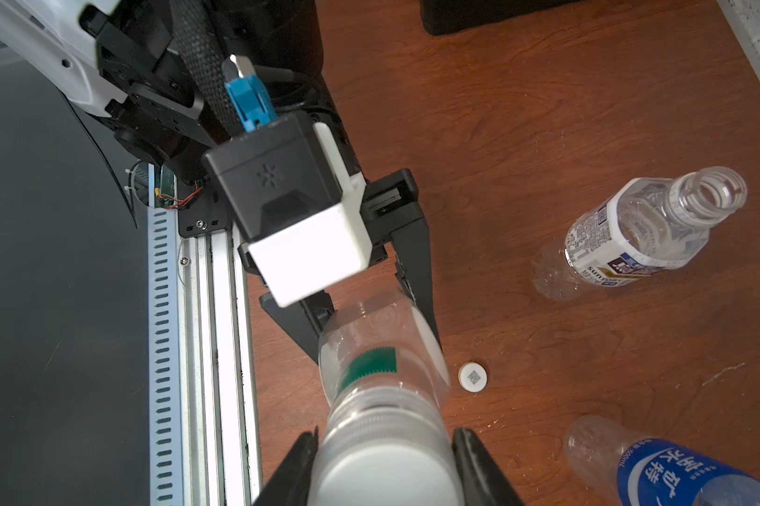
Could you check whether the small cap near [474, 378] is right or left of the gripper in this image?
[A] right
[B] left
[A]
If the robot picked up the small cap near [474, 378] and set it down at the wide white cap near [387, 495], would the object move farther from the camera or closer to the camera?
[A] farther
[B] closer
[B]
